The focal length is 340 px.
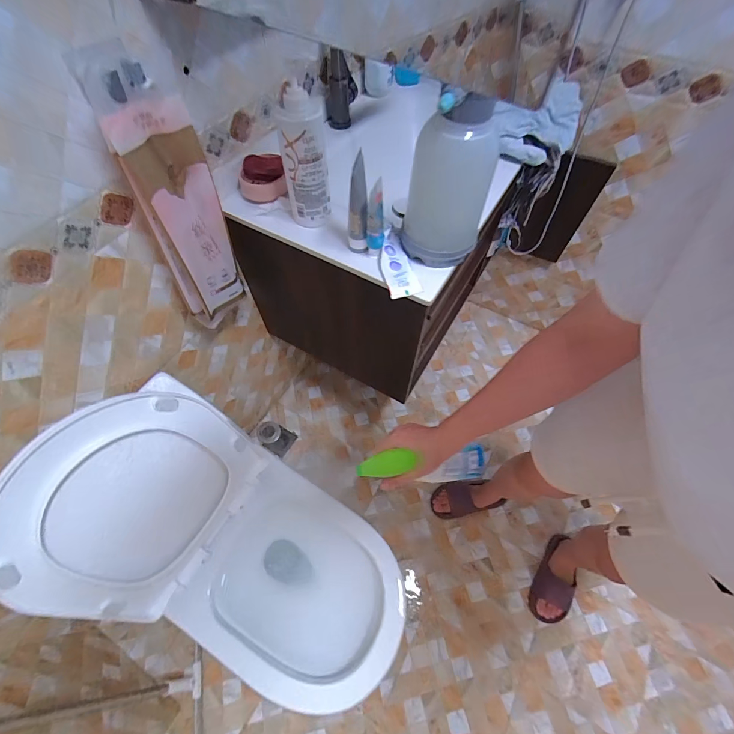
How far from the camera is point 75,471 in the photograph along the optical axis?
49.4 cm

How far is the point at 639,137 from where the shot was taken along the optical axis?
866mm

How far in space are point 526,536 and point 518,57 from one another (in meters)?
1.45

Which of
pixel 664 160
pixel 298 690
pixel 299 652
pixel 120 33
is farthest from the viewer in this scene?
pixel 664 160

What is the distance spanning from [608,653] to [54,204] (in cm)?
162.3

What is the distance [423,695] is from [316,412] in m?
0.89

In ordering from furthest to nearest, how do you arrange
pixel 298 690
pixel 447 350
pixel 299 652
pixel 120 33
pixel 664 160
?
pixel 447 350 → pixel 664 160 → pixel 299 652 → pixel 298 690 → pixel 120 33

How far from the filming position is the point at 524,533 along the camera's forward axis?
1.14 meters

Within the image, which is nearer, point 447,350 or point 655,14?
point 655,14

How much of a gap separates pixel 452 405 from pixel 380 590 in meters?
0.73

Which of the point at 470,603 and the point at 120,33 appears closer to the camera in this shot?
the point at 120,33

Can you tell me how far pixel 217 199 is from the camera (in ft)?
2.12

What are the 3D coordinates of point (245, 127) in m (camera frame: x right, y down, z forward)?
(-0.247, -0.487, 0.696)

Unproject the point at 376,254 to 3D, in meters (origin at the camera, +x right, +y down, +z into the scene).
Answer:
(0.017, -0.200, 0.611)

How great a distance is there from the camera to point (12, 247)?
0.47 meters

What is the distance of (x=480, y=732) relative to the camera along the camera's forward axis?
2.992 feet

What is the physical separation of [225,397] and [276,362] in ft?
0.73

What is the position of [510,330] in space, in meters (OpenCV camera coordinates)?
(0.630, -0.159, 1.501)

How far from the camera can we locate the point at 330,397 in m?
1.34

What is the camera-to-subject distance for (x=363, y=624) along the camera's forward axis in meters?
0.84

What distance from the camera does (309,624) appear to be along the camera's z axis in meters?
0.81

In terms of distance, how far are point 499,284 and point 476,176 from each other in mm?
996

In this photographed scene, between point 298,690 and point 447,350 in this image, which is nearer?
point 298,690
